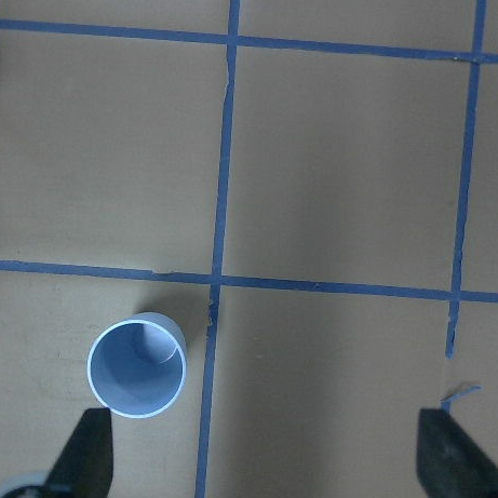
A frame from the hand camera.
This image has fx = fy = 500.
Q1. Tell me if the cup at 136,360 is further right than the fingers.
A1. No.

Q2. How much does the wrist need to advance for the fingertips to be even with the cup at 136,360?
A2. Estimated 326 mm.

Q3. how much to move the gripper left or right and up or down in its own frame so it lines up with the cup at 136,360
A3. Move the gripper 99 mm left and 98 mm down.

